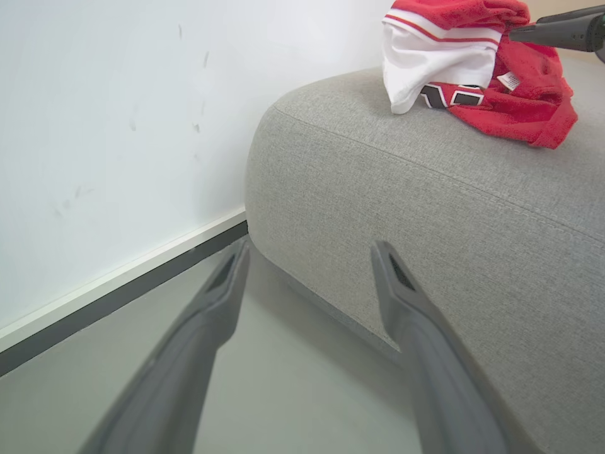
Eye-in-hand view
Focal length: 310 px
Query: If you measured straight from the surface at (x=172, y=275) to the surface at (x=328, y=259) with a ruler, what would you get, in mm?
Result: 333 millimetres
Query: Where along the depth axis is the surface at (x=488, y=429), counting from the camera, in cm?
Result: 5 centimetres, roughly.
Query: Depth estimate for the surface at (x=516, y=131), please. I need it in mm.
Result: Depth: 270 millimetres.
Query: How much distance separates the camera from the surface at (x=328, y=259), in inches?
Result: Depth: 14 inches.
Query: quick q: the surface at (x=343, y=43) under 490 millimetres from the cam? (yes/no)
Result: no
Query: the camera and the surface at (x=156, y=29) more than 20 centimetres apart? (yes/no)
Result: yes
